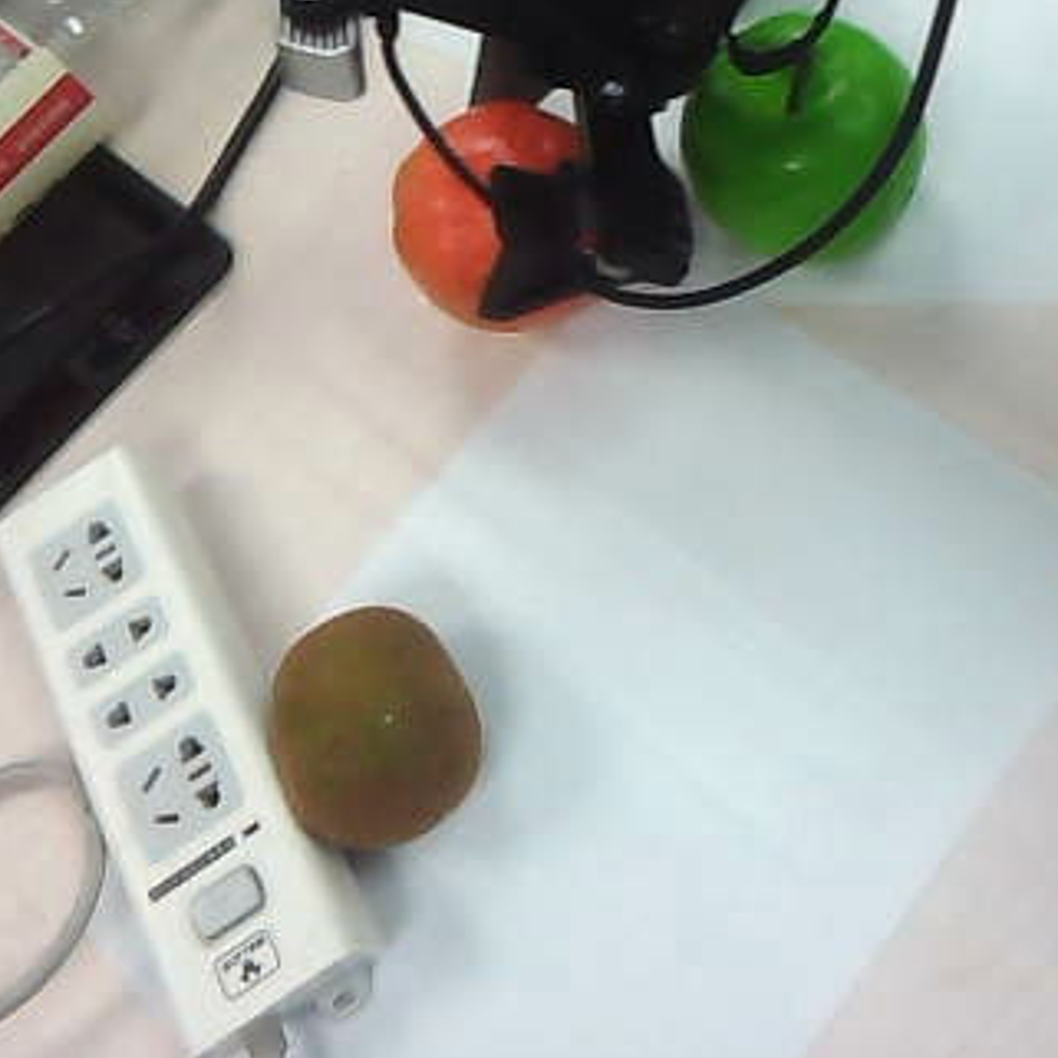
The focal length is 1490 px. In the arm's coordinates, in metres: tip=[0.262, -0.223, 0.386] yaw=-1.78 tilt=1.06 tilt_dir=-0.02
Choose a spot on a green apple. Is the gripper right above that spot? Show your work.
Green apple: at (779, 143)
Where the gripper would land: below the picture
Offset right in the picture ≈ -0.040 m
Offset up in the picture ≈ 0.275 m
Picture right, in the arm's axes = (cos(yaw), sin(yaw)) = (cos(-1.78), sin(-1.78)) = (-0.208, -0.978)
Picture up, in the arm's axes = (-sin(yaw), cos(yaw)) = (0.978, -0.208)
Move = offset right × picture right + offset up × picture up = -0.040 × (-0.208, -0.978) + 0.275 × (0.978, -0.208) = (0.277, -0.018) m
Target = tip + move = (0.262, -0.223) + (0.277, -0.018) = (0.539, -0.241) m
Distance to move = √(0.277² + (-0.018)²) = 0.278 m
Lined up (within 0.02 m)? 0.278 ≥ 0.02, so no
